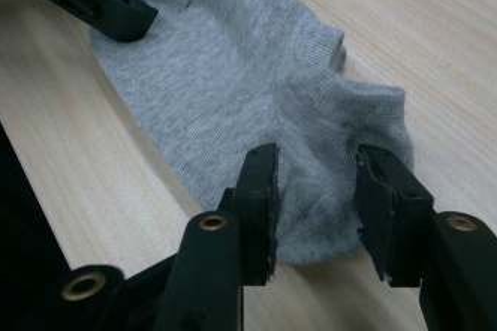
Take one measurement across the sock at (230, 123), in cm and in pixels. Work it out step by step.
True size ~ 6.8 cm
Endpoints: (184, 182), (315, 18)
Apparent size = sqrt((315 - 184)**2 + (182 - 18)**2) = 210 px
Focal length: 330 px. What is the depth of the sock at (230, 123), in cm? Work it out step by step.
Depth = focal length * true size / apparent size = 330 * 6.8 / 210 = 10.7 cm
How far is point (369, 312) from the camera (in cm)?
10.2
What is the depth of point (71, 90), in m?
0.148
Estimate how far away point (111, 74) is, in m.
0.124
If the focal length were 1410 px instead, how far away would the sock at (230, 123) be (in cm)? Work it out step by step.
Depth = focal length * true size / apparent size = 1410 * 6.8 / 210 = 45.7 cm
